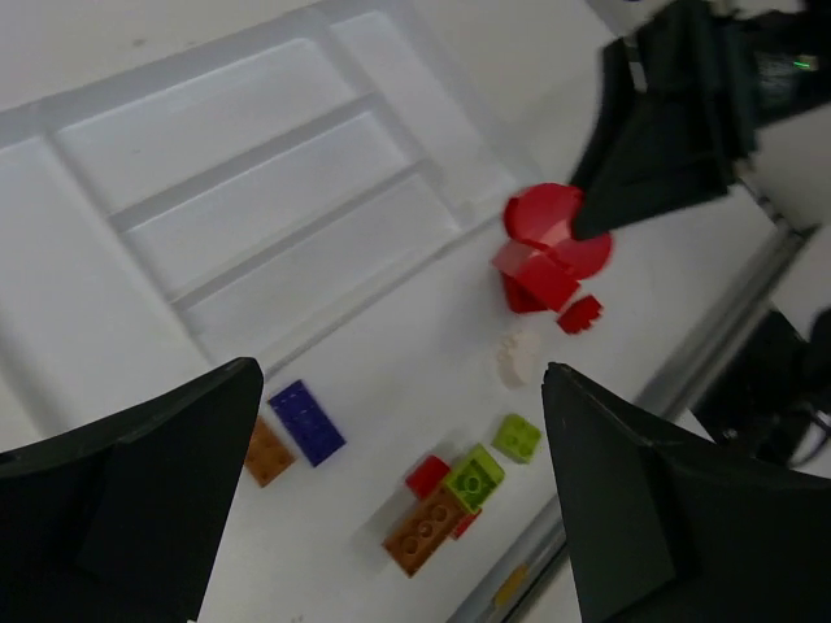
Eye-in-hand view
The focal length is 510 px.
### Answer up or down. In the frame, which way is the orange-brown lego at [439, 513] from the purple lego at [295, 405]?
down

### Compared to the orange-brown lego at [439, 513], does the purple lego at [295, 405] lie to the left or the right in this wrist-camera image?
left

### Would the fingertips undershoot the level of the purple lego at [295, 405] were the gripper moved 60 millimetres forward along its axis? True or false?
true

